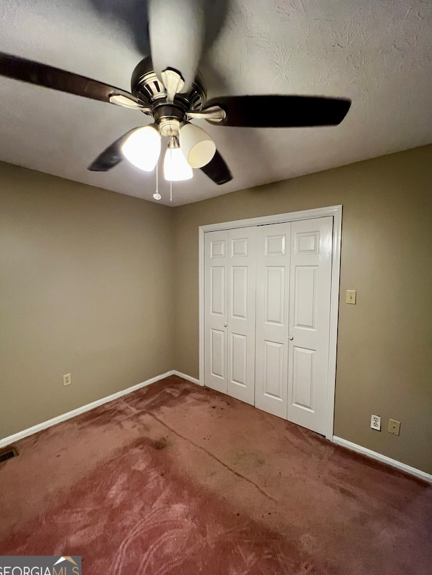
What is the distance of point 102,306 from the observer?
8.74 ft

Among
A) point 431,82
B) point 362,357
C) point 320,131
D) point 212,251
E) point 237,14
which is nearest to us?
point 237,14

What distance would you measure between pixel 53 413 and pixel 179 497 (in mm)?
1526

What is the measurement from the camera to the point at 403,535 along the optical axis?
4.48ft

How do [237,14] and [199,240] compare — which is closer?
[237,14]

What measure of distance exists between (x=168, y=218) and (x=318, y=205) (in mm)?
1941

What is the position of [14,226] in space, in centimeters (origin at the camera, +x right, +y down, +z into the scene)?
(-170, -51, 204)

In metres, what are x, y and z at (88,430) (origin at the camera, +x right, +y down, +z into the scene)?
(-1.18, 1.33, 2.23)

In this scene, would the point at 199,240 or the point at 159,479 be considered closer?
the point at 159,479

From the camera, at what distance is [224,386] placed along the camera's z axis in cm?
292

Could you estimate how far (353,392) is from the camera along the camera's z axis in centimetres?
202

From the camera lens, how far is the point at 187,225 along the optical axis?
319 cm

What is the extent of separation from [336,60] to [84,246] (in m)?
2.43

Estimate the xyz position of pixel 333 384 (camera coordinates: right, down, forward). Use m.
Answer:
(1.02, 0.85, 2.11)

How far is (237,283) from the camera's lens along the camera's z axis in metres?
2.75

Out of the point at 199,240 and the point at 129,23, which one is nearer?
the point at 129,23

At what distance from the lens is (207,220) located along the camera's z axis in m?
2.96

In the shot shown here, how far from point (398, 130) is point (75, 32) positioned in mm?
1738

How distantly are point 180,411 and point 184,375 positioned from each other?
808mm

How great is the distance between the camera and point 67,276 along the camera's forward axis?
7.77ft

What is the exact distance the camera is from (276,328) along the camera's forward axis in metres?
2.45

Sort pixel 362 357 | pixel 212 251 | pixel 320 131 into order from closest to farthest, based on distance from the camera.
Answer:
1. pixel 320 131
2. pixel 362 357
3. pixel 212 251

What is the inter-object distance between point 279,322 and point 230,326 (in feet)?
2.03
